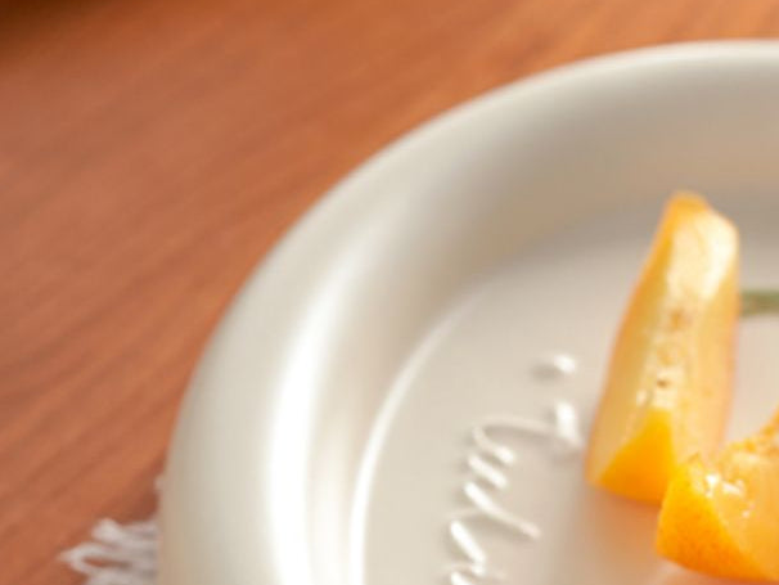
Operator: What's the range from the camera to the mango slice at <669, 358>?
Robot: approximately 50.3 cm
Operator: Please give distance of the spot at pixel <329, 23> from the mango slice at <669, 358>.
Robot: approximately 13.6 cm
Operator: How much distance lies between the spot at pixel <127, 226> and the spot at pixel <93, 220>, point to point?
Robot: approximately 0.6 cm
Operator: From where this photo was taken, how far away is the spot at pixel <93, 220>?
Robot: approximately 56.4 cm
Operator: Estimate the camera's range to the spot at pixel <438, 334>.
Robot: approximately 52.8 cm
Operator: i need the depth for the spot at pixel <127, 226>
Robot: approximately 56.2 cm
